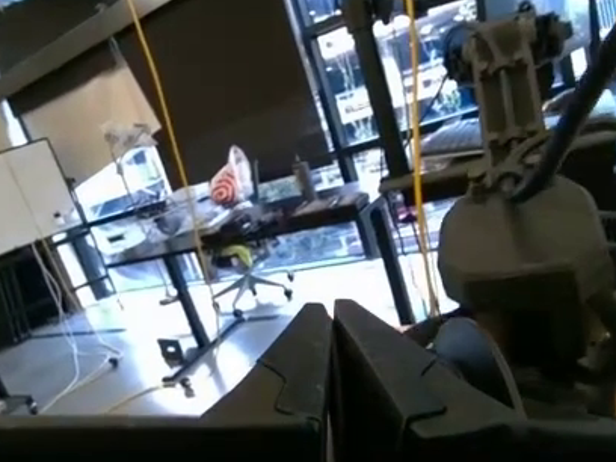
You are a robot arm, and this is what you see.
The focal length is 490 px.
Of the spot at pixel (35, 323) and the spot at pixel (331, 52), the camera is closer to the spot at pixel (331, 52).
The spot at pixel (64, 207) appears at a camera distance of 4.03 meters.
Looking through the camera, the spot at pixel (56, 367) is about 3.62 meters away.
From where the picture was taken, the spot at pixel (113, 124) is about 3.81 meters away.
Measured from the camera, the spot at pixel (64, 295) sits behind the spot at pixel (589, 387) by 4.29 meters.
